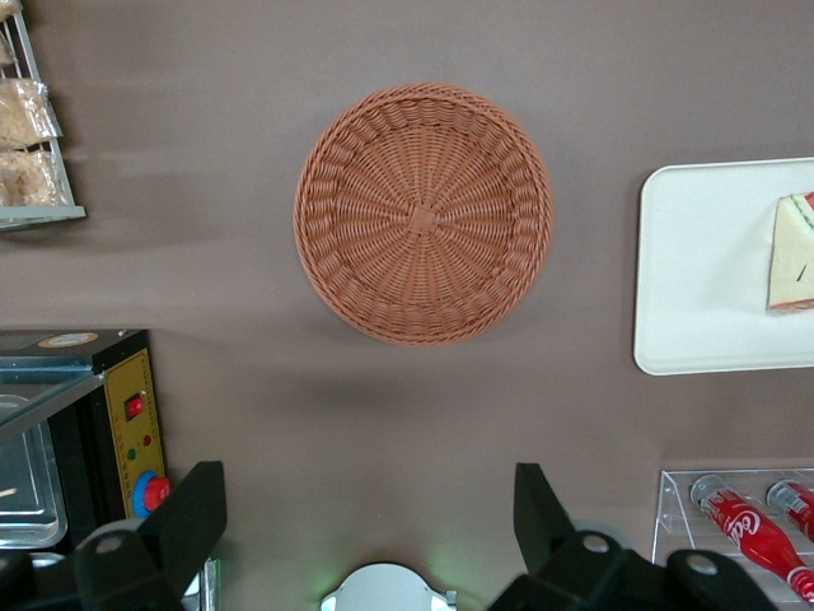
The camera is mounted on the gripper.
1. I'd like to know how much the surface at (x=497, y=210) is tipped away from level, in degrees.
2 degrees
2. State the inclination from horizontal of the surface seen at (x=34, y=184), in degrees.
13 degrees
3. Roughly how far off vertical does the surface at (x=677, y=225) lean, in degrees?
89 degrees
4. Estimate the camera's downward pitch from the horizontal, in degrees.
77 degrees
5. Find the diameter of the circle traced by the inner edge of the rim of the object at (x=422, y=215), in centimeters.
27 centimeters
